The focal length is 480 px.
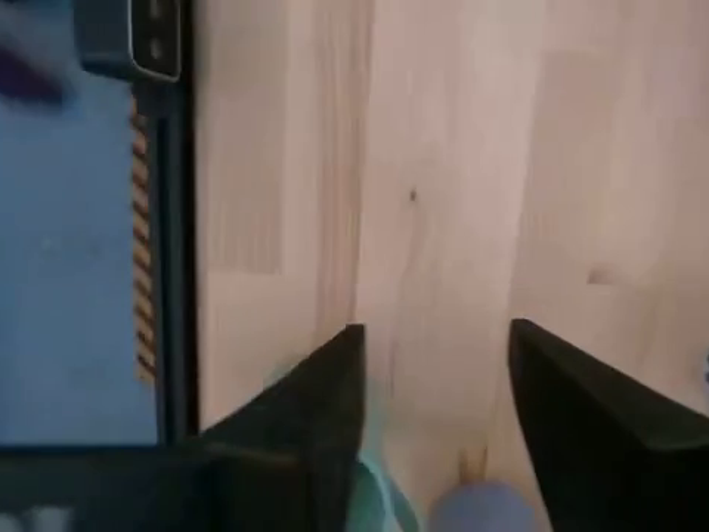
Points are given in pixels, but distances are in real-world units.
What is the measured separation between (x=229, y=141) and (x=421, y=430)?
0.217 m

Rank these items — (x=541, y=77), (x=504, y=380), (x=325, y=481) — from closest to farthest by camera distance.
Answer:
(x=325, y=481) → (x=541, y=77) → (x=504, y=380)

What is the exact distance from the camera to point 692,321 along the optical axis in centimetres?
28.3

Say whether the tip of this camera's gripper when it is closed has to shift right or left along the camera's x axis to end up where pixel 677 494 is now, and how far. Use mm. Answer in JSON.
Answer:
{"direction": "right", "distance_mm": 18}

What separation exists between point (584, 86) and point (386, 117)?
11.2cm

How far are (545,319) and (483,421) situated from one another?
0.079m

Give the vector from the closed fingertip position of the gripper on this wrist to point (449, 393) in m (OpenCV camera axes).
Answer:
(0.042, 0.064, 0.198)

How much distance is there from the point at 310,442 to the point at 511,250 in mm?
247

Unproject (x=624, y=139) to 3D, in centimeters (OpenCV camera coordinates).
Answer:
(15.5, -7.3, 26.3)

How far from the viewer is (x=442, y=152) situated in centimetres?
27.2

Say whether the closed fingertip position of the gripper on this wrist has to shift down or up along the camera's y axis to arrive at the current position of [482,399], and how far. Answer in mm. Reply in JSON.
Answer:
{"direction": "down", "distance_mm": 68}

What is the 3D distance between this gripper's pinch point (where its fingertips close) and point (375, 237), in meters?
0.182

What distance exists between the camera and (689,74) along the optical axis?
0.252 meters

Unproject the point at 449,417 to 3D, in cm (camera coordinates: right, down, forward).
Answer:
(6.3, 9.9, 31.0)

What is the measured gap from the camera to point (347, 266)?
0.958 feet

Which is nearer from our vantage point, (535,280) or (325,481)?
(325,481)

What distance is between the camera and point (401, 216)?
0.283 m

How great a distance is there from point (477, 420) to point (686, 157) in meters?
0.204

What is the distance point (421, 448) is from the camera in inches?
12.48

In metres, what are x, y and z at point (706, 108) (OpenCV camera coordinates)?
(0.200, -0.090, 0.255)

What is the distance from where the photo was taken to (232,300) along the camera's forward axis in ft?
0.992

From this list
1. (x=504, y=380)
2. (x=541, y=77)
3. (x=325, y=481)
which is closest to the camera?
(x=325, y=481)

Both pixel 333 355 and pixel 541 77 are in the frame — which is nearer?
pixel 333 355

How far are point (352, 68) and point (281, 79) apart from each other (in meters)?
0.040

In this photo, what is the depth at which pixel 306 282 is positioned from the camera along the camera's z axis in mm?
296

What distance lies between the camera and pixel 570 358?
0.081 meters

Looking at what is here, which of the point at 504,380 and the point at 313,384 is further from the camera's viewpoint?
the point at 504,380
